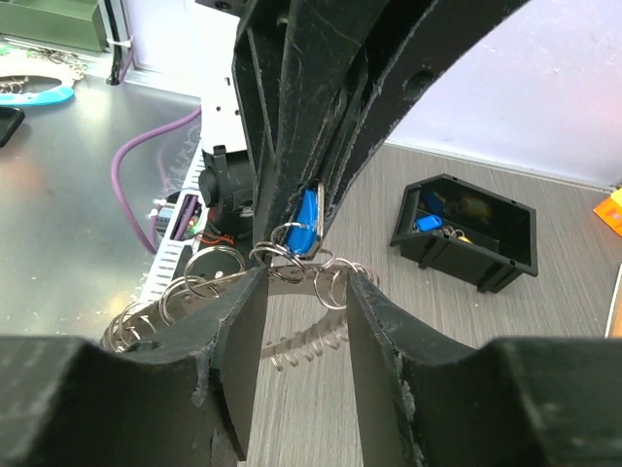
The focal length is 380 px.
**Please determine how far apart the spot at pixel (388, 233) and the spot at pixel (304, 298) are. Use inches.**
6.6 inches

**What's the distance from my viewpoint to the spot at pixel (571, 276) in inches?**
22.8 inches

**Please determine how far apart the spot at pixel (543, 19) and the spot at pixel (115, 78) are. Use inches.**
26.8 inches

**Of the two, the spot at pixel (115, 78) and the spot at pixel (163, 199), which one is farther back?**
the spot at pixel (115, 78)

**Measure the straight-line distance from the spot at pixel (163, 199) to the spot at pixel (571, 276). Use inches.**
24.2 inches

